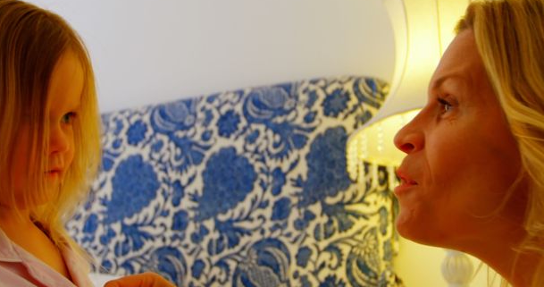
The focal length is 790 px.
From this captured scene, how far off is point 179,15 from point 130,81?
268 millimetres

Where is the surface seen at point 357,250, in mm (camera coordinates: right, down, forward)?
(207, 258, 1909)

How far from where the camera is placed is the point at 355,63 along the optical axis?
2.13 metres

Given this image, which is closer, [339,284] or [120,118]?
[339,284]

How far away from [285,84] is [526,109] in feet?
4.67

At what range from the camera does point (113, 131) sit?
94.7 inches

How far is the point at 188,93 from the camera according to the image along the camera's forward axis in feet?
8.01

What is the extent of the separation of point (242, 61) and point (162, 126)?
1.00ft

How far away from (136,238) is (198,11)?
74 centimetres

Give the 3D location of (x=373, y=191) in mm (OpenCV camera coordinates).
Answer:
(250, 118, 1946)

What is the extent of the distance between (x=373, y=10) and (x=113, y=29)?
0.96m

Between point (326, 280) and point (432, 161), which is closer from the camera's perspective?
point (432, 161)

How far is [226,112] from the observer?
221 cm

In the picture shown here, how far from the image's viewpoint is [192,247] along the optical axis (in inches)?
84.8

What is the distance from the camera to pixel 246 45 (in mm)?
2354

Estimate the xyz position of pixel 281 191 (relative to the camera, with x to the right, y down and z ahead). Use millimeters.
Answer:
(25, 125, 2047)

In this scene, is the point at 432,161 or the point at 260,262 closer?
the point at 432,161

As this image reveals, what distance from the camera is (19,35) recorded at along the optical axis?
96cm

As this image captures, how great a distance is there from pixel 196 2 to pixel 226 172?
2.09 ft

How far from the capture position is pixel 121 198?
90.4 inches

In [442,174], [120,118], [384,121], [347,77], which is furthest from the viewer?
[120,118]

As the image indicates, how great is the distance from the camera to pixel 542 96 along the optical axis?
750 millimetres

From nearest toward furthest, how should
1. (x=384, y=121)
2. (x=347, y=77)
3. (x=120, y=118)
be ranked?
1. (x=384, y=121)
2. (x=347, y=77)
3. (x=120, y=118)
